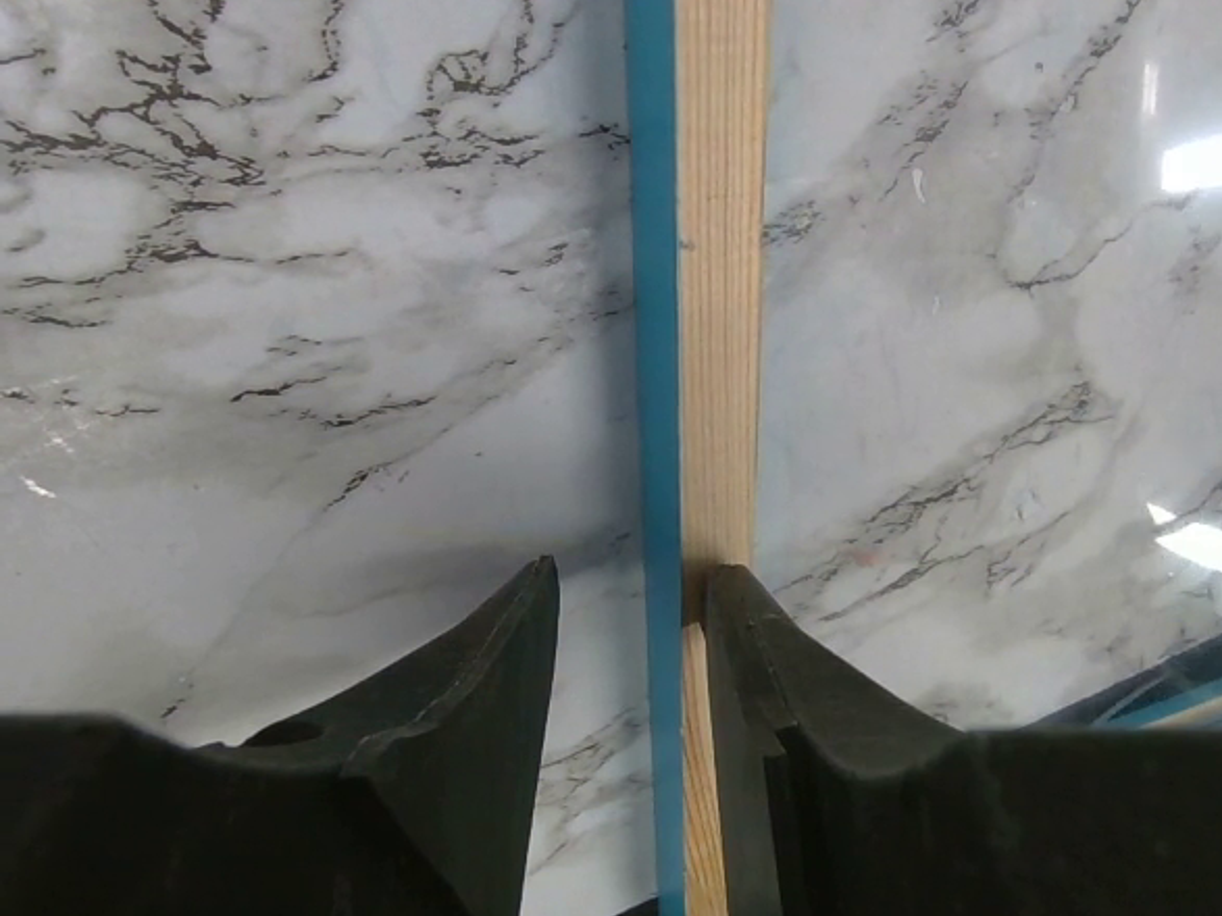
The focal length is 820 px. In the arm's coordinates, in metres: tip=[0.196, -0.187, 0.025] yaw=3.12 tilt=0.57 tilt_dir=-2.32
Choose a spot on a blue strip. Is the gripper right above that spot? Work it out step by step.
Blue strip: pixel (654, 55)
Spot straight below the gripper: (608, 545)
Error right in the image ≈ 0.007 m
Error up in the image ≈ 0.086 m
Image right, in the arm's axes = (cos(yaw), sin(yaw)) = (cos(3.12), sin(3.12)) = (-1.000, 0.022)
Image up, in the arm's axes = (-sin(yaw), cos(yaw)) = (-0.022, -1.000)
Move = error right × image right + error up × image up = 0.007 × (-1.000, 0.022) + 0.086 × (-0.022, -1.000) = (-0.009, -0.086) m
Goal = tip + move = (0.196, -0.187) + (-0.009, -0.086) = (0.187, -0.273) m
Distance to move = √((-0.009)² + (-0.086)²) = 0.086 m
Lined up (within 0.02 m)? 0.086 ≥ 0.02, so no
